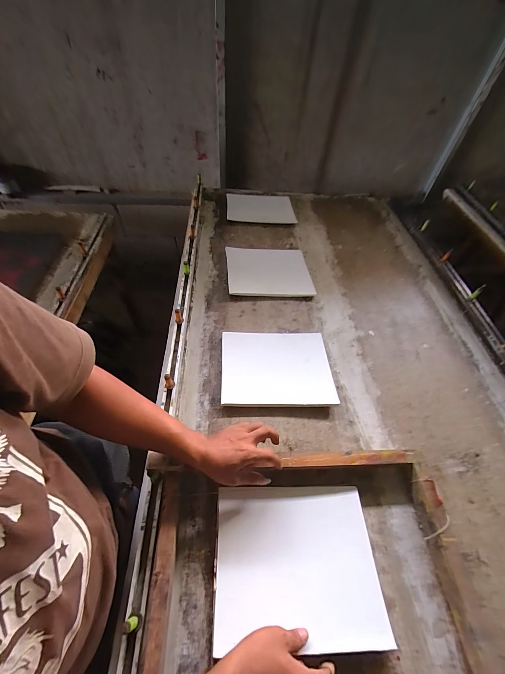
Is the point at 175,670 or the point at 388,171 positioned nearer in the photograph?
the point at 175,670

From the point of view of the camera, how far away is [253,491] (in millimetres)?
538

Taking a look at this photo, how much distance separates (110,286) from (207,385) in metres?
1.18

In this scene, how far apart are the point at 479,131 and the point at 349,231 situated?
0.93 meters

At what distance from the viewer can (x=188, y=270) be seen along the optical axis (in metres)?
0.82

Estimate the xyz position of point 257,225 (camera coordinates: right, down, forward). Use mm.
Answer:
(18, -407, 1019)

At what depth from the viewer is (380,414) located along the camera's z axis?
0.65 m

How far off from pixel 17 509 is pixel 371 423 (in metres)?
0.62

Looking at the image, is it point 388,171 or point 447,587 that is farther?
point 388,171

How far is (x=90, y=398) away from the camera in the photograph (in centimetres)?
41.0

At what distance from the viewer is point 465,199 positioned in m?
1.19

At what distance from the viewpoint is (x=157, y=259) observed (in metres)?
1.58

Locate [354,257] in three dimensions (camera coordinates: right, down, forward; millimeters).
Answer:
(355, -275, 967)

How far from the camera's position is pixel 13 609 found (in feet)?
0.80

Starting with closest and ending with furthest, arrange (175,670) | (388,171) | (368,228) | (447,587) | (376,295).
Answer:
1. (175,670)
2. (447,587)
3. (376,295)
4. (368,228)
5. (388,171)

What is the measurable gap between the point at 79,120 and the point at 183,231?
1.917 feet

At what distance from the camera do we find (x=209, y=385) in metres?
0.67

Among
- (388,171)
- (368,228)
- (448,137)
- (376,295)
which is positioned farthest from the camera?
(388,171)

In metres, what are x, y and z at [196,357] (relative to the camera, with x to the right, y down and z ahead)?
(-0.141, 0.053, 0.707)

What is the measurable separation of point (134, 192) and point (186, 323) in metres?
0.99

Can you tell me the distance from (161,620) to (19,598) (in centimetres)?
23.5

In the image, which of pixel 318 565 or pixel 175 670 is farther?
pixel 318 565

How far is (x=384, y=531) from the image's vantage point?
0.51 m
